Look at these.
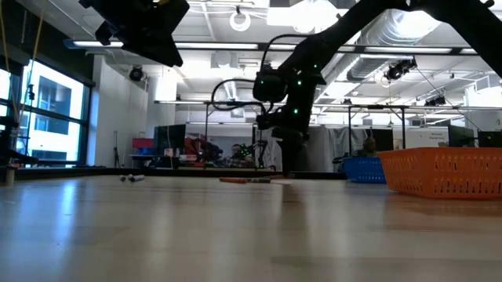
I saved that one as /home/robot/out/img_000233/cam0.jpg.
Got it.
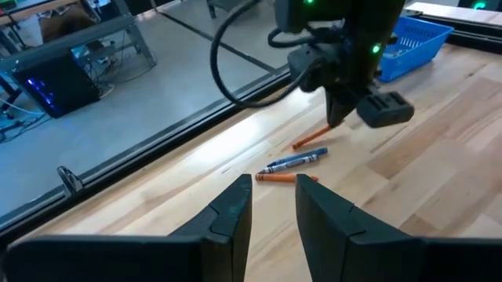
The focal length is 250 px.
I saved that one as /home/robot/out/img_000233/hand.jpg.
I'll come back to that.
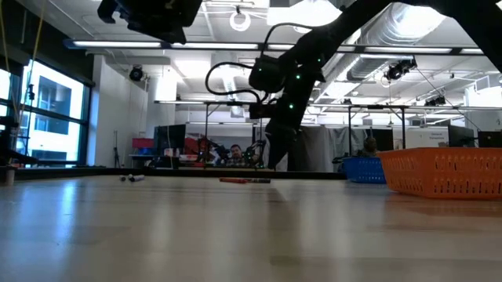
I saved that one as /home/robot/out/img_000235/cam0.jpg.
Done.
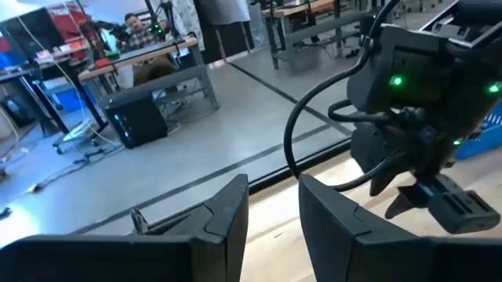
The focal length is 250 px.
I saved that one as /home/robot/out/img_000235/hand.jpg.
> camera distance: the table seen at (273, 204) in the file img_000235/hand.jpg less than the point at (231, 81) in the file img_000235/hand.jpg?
yes
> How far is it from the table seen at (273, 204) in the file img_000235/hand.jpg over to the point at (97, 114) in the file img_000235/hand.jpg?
Approximately 135 in.
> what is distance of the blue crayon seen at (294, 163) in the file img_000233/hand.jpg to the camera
The depth is 14 in.
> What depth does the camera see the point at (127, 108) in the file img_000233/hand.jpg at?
Roughly 93 in.
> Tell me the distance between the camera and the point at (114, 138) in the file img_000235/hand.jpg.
Its depth is about 121 in.
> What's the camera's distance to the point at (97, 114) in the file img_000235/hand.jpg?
The point at (97, 114) in the file img_000235/hand.jpg sits about 125 in away.
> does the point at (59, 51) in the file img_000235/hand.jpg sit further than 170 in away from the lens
no
